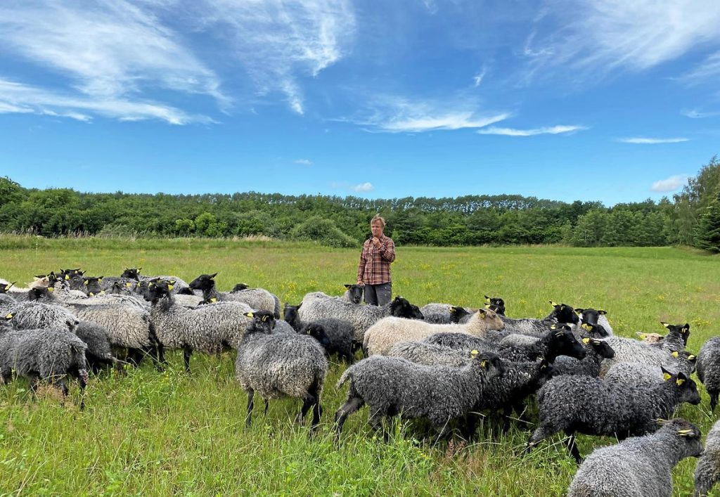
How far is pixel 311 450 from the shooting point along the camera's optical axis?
14.8 ft

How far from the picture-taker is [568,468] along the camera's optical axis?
455cm

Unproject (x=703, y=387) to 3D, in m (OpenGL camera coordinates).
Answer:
(6.24, -2.53, -7.48)

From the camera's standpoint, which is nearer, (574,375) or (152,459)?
(152,459)

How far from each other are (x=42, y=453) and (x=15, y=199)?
98581 millimetres

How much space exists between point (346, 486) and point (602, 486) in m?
2.20

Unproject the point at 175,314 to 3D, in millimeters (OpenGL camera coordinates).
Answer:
(-3578, -1281, -7988)

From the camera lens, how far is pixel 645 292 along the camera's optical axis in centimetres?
1928

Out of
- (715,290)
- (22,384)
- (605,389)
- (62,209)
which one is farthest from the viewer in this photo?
(62,209)

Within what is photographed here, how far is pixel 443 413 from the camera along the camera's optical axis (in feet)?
16.9

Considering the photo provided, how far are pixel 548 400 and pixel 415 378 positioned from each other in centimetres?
160

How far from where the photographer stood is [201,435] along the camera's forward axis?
4746mm

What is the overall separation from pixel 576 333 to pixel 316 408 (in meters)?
5.59

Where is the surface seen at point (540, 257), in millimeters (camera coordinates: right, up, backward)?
(17710, -898, -40469)

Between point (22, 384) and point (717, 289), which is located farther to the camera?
point (717, 289)

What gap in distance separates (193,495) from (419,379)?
282 cm

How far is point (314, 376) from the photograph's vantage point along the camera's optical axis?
5520mm

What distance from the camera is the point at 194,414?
215 inches

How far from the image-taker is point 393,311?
915cm

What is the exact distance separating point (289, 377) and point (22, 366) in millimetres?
3695

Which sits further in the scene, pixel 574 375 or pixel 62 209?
pixel 62 209

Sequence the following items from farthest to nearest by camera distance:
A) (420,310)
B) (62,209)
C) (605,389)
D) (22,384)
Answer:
(62,209) → (420,310) → (22,384) → (605,389)

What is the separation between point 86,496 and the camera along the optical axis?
3.46 m
